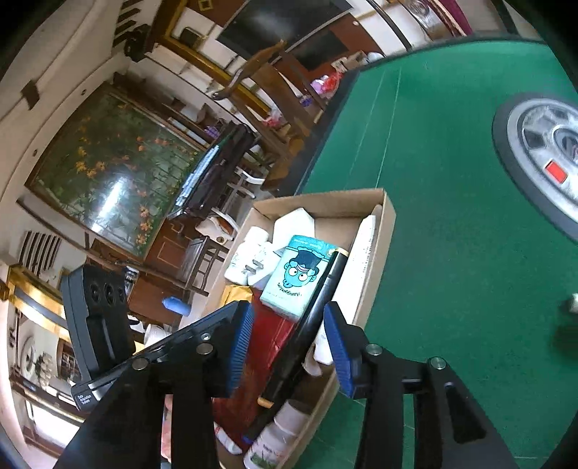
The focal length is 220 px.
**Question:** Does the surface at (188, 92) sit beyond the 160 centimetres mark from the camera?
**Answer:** Yes.

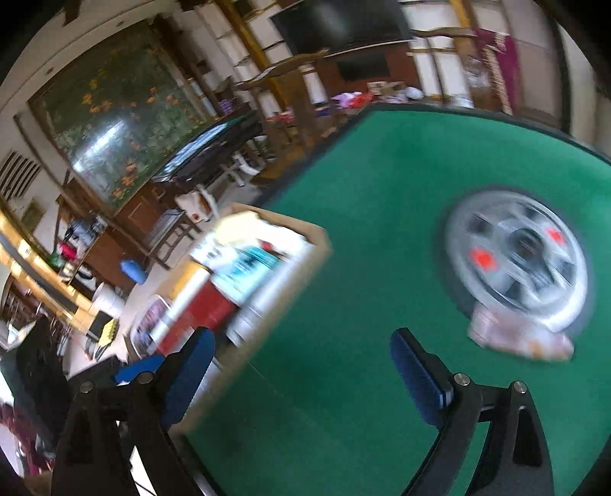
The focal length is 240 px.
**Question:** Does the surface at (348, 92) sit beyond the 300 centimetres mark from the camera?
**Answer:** No.

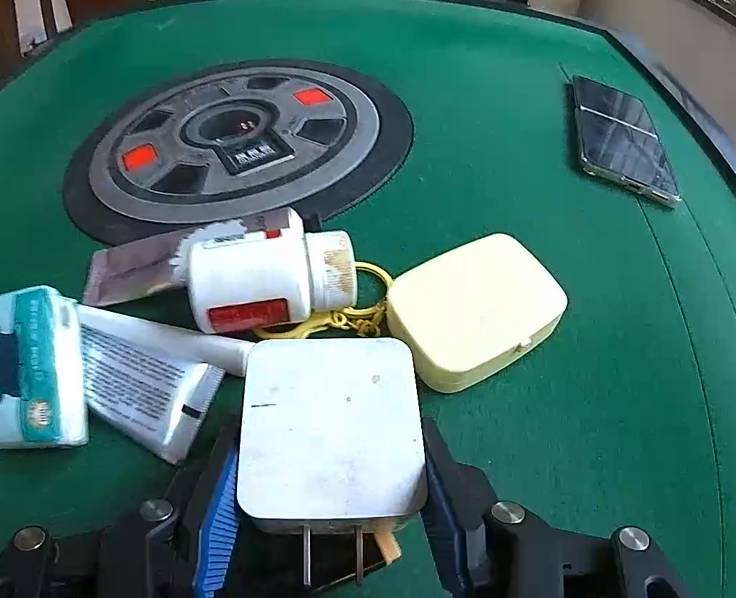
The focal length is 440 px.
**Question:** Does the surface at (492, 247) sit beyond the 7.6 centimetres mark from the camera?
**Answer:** Yes.

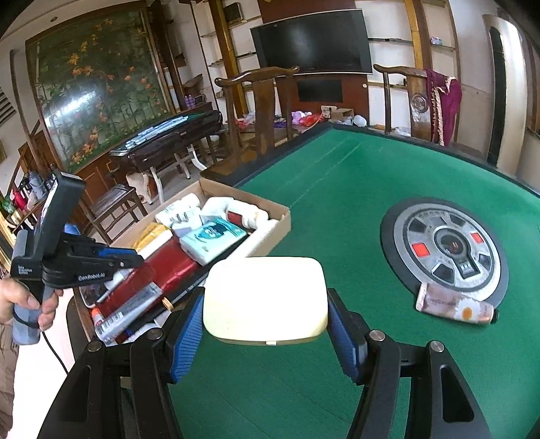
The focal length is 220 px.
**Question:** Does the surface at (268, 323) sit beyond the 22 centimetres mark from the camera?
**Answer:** No.

